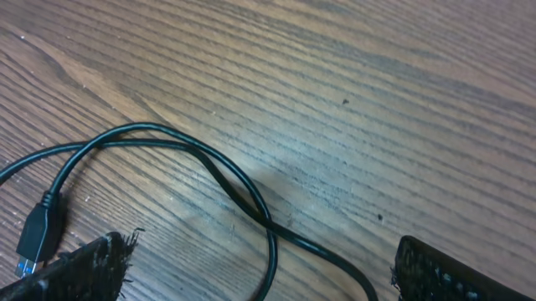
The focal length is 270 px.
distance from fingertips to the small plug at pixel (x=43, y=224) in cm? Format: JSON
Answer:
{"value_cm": 12.4}
